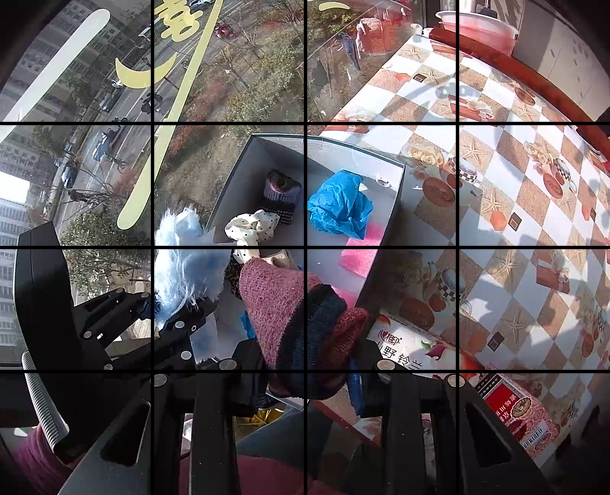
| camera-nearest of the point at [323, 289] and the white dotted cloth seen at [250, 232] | The point at [323, 289]. |
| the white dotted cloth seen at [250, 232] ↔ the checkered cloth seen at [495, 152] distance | 40.2 cm. |
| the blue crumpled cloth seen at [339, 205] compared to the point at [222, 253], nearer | The point at [222, 253]. |
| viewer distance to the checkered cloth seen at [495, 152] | 26.1 cm. |
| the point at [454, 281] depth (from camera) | 27.2 cm. |
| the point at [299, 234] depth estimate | 34.5 cm. |
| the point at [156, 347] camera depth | 11.9 cm. |
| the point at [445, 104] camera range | 29.2 cm. |
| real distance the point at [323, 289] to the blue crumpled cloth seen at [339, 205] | 19.1 cm. |
